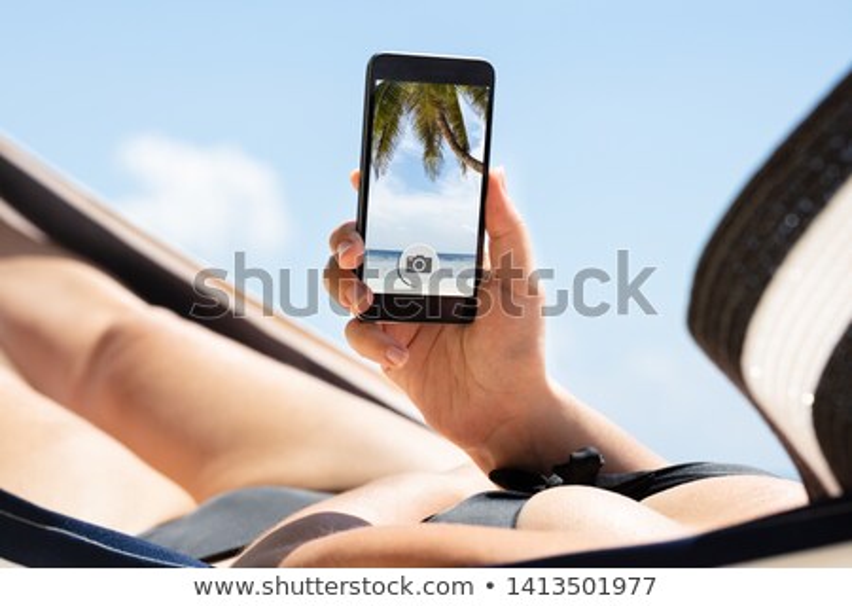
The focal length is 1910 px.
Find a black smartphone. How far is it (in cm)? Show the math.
Position in the image: (425, 186)
Opposite edges: (419, 320), (430, 57)
Apparent span = sqrt((430 - 419)**2 + (320 - 57)**2) = 263 px
Physical span ~ 14.0 cm
Depth = focal length * physical span / apparent span = 1910 * 14.0 / 263 = 101.7 cm
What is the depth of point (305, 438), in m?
1.337
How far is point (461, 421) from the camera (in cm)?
107.8
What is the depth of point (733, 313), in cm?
84.6
